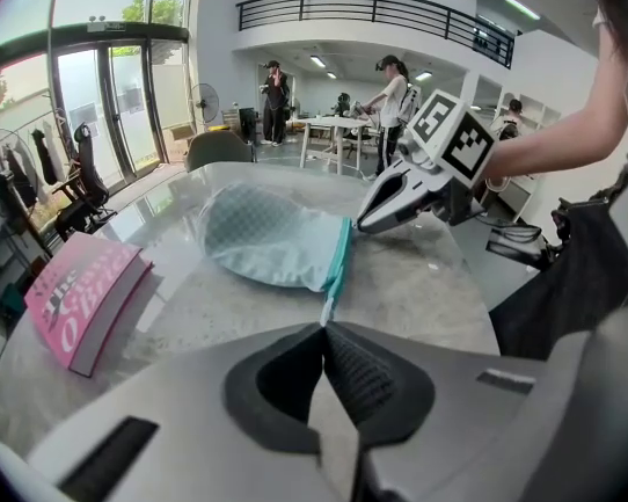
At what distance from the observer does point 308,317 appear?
6.30 inches

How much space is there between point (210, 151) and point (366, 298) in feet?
3.684

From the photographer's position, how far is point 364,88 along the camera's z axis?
375.6 cm

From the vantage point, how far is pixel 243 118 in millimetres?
3036

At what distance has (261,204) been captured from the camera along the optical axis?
0.704 feet

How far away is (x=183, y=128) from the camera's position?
2313mm

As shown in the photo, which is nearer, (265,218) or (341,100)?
(265,218)

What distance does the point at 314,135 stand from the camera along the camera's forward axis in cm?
386.8

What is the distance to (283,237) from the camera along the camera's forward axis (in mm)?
218

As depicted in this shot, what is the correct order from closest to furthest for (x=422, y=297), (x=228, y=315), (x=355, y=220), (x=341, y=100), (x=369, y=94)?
(x=228, y=315)
(x=422, y=297)
(x=355, y=220)
(x=341, y=100)
(x=369, y=94)

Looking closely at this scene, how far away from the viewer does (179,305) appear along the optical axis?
0.154 m

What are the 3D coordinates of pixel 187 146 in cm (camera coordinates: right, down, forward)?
(-215.0, -170.3, 226.7)

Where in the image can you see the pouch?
(274,244)

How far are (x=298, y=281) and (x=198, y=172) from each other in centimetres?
46.6

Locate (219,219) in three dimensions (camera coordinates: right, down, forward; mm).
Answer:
(-114, -36, 194)

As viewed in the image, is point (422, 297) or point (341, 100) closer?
point (422, 297)

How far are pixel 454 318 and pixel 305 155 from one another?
1885 millimetres

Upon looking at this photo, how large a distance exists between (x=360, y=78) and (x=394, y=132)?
3.934m
